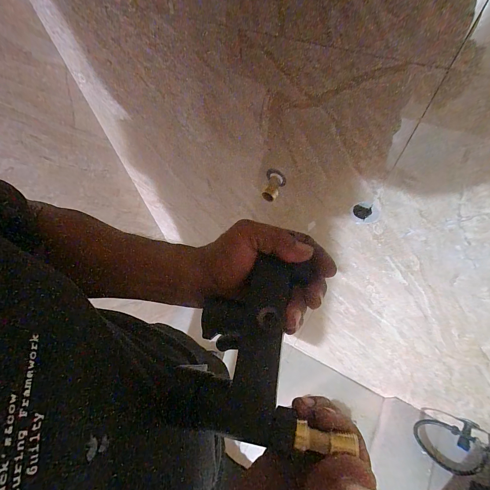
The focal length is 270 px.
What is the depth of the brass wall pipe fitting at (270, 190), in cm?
43.3
